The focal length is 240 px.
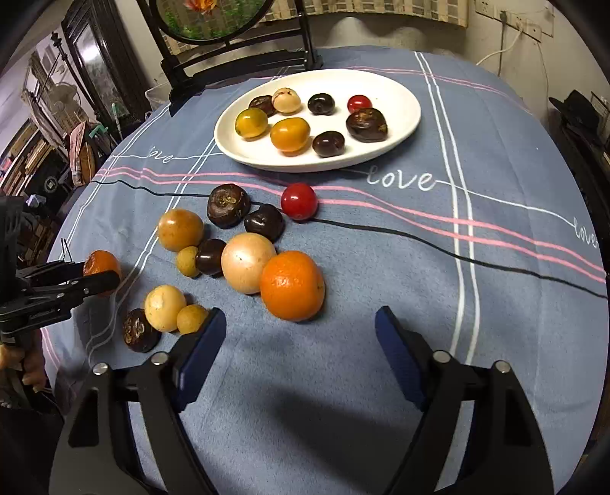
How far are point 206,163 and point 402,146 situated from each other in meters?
0.240

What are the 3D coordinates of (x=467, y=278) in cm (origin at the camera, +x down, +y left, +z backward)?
(2.1, -11.8, -13.6)

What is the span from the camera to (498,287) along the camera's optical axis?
0.126 metres

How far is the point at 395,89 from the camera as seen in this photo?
24.6 centimetres

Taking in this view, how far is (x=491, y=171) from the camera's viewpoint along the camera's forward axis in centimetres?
17.3

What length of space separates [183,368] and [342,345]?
0.336ft

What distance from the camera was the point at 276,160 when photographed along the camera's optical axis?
0.239m

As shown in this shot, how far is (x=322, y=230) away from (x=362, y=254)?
0.039 m

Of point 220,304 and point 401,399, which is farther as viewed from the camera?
point 220,304

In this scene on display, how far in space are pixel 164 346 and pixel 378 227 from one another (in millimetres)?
202

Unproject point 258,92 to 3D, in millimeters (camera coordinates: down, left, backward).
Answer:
(-247, 69, -305)

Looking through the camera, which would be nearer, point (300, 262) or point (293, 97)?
point (300, 262)

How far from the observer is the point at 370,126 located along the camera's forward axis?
0.211 metres

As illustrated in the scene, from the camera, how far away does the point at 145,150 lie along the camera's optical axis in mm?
357

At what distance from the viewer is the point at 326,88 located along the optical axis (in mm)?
303

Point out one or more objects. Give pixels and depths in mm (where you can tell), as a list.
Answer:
- black wooden stand (236, 57)
- white oval plate (400, 103): 236 mm
- loose orange (292, 286): 133 mm
- red tomato (299, 201): 184 mm

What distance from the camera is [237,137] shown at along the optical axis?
0.268 m

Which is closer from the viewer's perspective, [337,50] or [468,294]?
[468,294]
